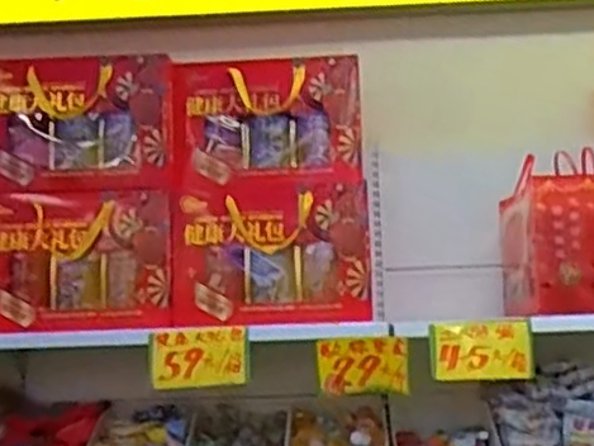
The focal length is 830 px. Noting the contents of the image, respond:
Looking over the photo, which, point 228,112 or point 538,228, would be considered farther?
point 228,112

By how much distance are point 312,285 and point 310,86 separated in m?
0.467

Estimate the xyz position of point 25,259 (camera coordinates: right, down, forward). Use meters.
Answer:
(-0.605, 0.081, 1.859)

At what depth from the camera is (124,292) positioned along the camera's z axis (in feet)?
6.043

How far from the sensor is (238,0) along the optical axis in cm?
215.6

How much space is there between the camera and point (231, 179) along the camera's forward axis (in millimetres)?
1926

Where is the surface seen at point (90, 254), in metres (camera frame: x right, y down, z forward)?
(-0.461, 0.069, 1.858)

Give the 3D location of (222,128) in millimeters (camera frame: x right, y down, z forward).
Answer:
(-174, -220, 1933)

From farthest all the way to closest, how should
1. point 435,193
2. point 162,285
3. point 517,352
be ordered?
1. point 435,193
2. point 162,285
3. point 517,352

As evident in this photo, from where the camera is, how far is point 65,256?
6.079 ft

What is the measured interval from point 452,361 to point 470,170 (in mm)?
662

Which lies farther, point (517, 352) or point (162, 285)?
point (162, 285)

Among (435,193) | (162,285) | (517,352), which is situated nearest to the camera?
(517,352)

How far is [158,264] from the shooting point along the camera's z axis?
6.010ft

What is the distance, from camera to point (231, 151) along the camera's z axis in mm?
1935

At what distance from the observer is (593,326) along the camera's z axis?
169.2 centimetres

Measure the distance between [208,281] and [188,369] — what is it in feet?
0.686

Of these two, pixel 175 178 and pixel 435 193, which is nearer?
pixel 175 178

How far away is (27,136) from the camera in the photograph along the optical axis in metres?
1.915

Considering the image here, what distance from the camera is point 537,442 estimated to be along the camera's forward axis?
1.661 metres

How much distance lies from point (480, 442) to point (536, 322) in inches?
11.80

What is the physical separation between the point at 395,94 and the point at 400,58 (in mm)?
94

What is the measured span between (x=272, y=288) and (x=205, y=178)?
32.4cm
